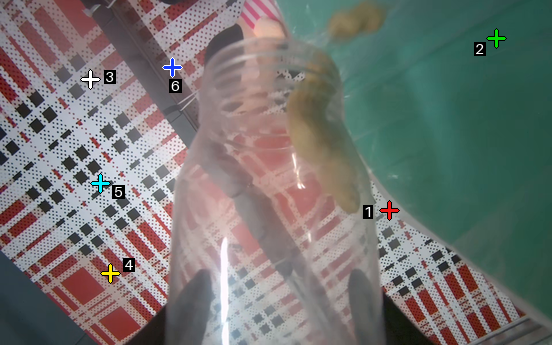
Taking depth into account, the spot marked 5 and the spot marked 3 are 0.182 metres apart.
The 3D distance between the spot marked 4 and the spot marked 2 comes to 0.663 metres.
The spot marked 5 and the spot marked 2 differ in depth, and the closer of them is the spot marked 2.
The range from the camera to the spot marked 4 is 0.425 metres.
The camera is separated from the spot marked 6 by 0.350 metres.
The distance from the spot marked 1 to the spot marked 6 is 0.507 metres.
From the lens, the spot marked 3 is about 0.345 metres away.
